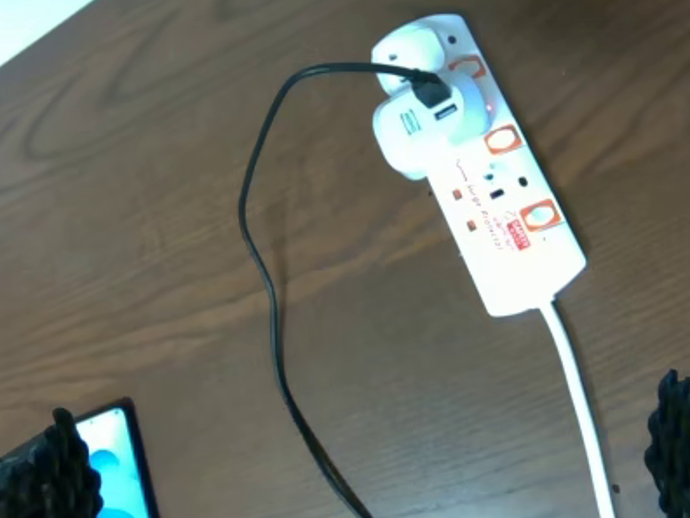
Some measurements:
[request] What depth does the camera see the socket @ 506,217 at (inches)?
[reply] 13.5 in
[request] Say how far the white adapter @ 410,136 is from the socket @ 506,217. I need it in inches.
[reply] 3.0 in
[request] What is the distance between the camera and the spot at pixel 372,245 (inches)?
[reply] 15.9 in
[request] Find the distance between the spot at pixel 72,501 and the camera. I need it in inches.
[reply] 3.6 in
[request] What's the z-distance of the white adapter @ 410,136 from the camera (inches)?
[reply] 13.3 in
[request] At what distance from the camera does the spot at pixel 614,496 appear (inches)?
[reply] 12.9 in
